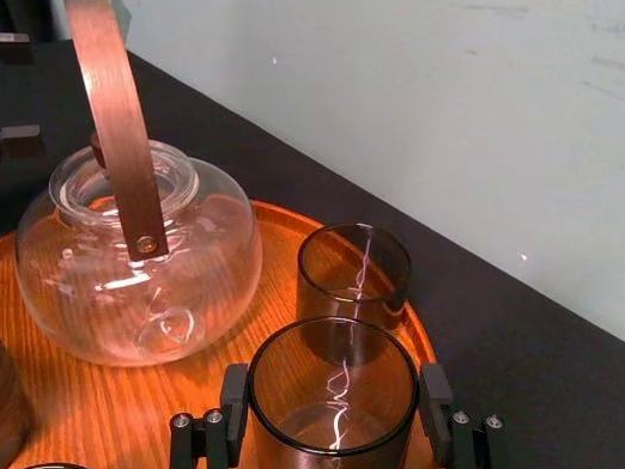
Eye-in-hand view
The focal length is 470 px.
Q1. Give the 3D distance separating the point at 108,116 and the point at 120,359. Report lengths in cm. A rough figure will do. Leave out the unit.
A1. 13

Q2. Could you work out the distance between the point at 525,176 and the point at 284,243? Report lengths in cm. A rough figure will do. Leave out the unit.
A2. 18

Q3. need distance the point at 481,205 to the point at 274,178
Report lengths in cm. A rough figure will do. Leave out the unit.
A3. 19

